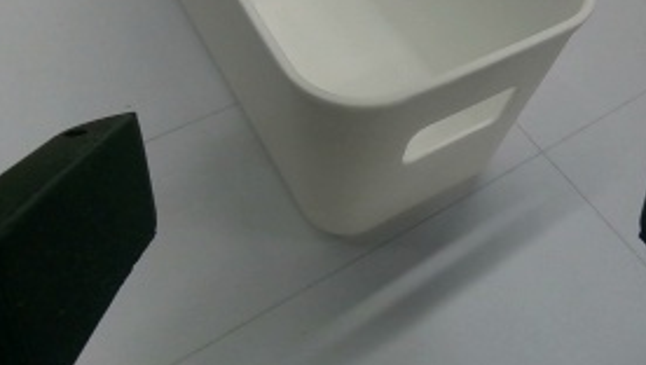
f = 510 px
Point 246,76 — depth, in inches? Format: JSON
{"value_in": 7}
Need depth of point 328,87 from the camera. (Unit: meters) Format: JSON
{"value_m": 0.24}
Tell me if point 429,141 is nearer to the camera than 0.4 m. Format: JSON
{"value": true}
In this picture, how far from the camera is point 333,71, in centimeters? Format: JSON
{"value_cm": 25}
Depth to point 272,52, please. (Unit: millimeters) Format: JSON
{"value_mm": 126}
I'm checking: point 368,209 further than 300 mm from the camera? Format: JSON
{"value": false}
